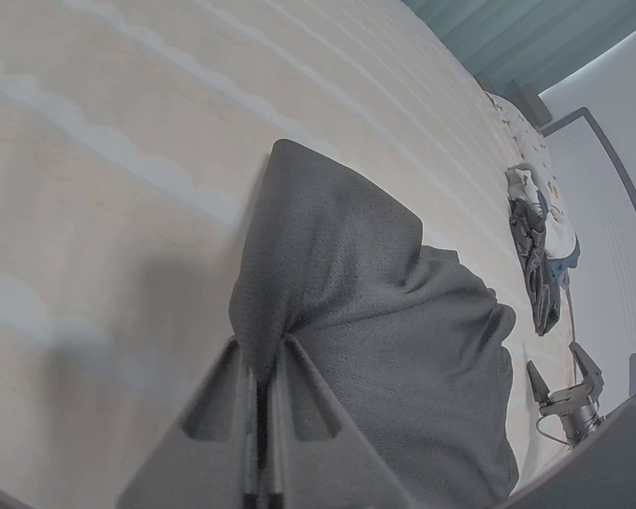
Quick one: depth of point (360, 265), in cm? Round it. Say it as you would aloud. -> fifteen centimetres
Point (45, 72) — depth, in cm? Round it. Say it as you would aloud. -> six centimetres
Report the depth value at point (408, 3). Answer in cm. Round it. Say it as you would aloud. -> ninety-seven centimetres
